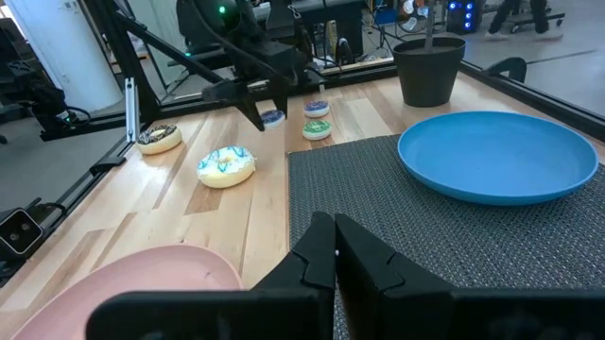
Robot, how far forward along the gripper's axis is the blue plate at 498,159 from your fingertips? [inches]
10.6 in
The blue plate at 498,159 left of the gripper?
No
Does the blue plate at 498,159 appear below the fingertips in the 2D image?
No
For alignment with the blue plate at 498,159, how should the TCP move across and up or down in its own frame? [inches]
9.1 in to the right; 2.4 in down
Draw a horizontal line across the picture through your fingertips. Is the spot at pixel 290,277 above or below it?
Below
